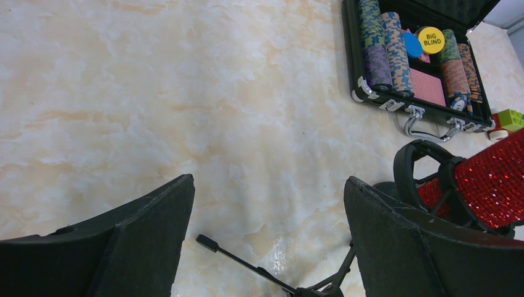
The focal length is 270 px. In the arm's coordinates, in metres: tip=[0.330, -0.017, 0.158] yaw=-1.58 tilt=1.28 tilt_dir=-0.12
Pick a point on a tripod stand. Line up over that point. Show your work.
Tripod stand: at (202, 239)
Where the gripper would land: (214, 217)
Error right in the image ≈ -0.011 m
Error up in the image ≈ -0.022 m
Image right, in the arm's axes = (cos(yaw), sin(yaw)) = (cos(-1.58), sin(-1.58)) = (-0.009, -1.000)
Image up, in the arm's axes = (-sin(yaw), cos(yaw)) = (1.000, -0.009)
Move = error right × image right + error up × image up = -0.011 × (-0.009, -1.000) + (-0.022) × (1.000, -0.009) = (-0.022, 0.011) m
Target = tip + move = (0.330, -0.017) + (-0.022, 0.011) = (0.308, -0.006) m
Distance to move = √((-0.022)² + 0.011²) = 0.025 m
Lined up before moving (within 0.02 m)? 0.025 ≥ 0.02, so no
